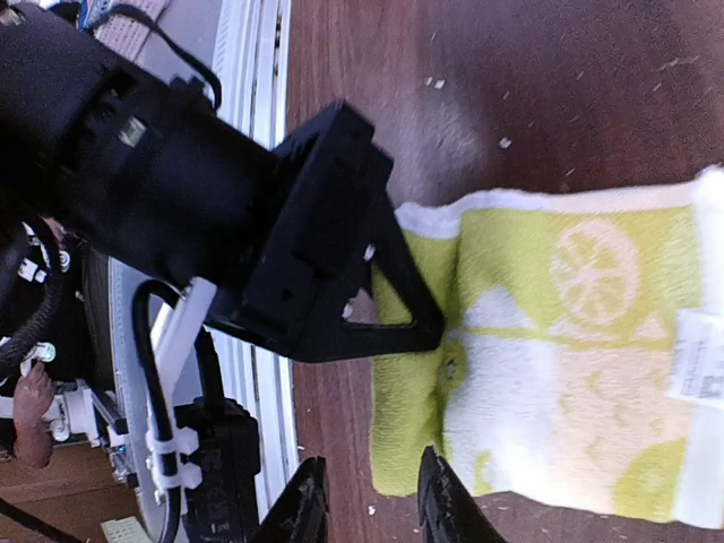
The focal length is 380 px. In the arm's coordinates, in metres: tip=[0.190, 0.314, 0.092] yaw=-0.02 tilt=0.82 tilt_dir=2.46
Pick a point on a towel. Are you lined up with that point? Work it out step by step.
Towel: at (541, 401)
Spot straight below the gripper: (484, 406)
Gap right in the picture ≈ 0.023 m
Gap up in the picture ≈ 0.003 m
Picture right, in the arm's axes = (cos(yaw), sin(yaw)) = (cos(-0.02), sin(-0.02)) = (1.000, -0.020)
Picture up, in the arm's axes = (-sin(yaw), cos(yaw)) = (0.020, 1.000)
Move = gap right × picture right + gap up × picture up = 0.023 × (1.000, -0.020) + 0.003 × (0.020, 1.000) = (0.023, 0.003) m
New position = tip + move = (0.190, 0.314) + (0.023, 0.003) = (0.213, 0.317) m
Length of the move = √(0.023² + 0.003²) = 0.023 m
Lined up (within 0.02 m)? 0.023 ≥ 0.02, so no
